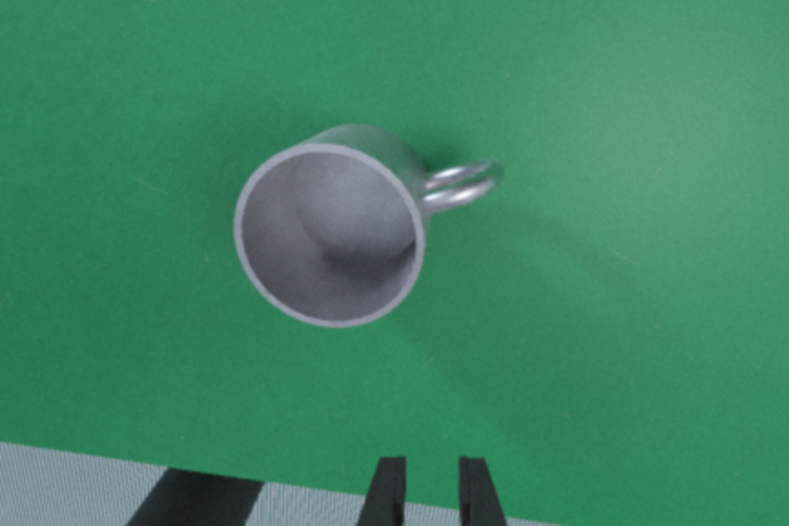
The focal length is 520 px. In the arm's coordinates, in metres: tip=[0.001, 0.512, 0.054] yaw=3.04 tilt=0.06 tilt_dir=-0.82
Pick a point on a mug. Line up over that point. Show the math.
Mug: at (347, 222)
Going straight down, the gripper lands at: (444, 279)
Offset right in the picture ~ -0.053 m
Offset up in the picture ~ 0.033 m
Picture right, in the arm's axes = (cos(yaw), sin(yaw)) = (cos(3.04), sin(3.04)) = (-0.995, 0.101)
Picture up, in the arm's axes = (-sin(yaw), cos(yaw)) = (-0.101, -0.995)
Move = offset right * picture right + offset up * picture up = -0.053 * (-0.995, 0.101) + 0.033 * (-0.101, -0.995) = (0.049, -0.038) m
Target = tip + move = (0.001, 0.512) + (0.049, -0.038) = (0.050, 0.474) m
Distance to move = sqrt(0.049**2 + (-0.038)**2) = 0.062 m
Lined up before moving (within 0.02 m)? 0.062 >= 0.02, so no
